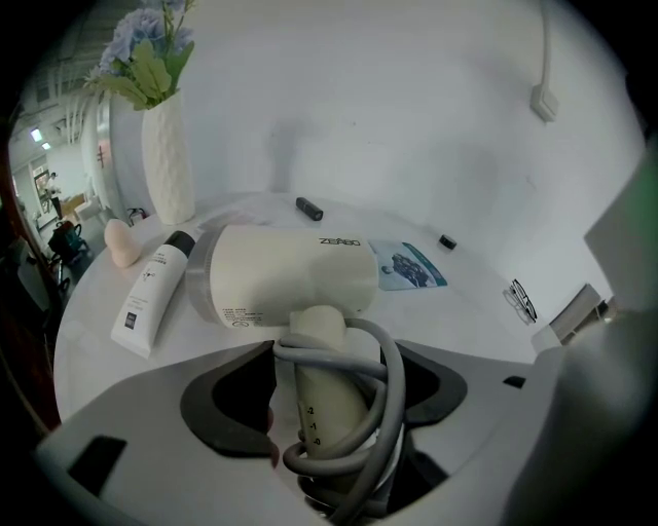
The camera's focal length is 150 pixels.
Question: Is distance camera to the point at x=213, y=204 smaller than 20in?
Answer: yes

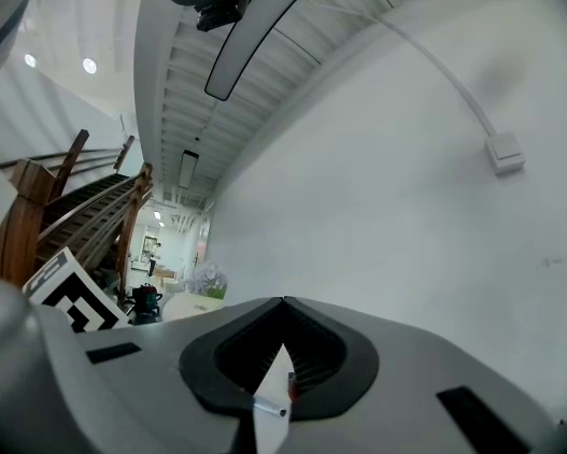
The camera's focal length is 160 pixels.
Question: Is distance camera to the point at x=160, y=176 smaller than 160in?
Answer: yes

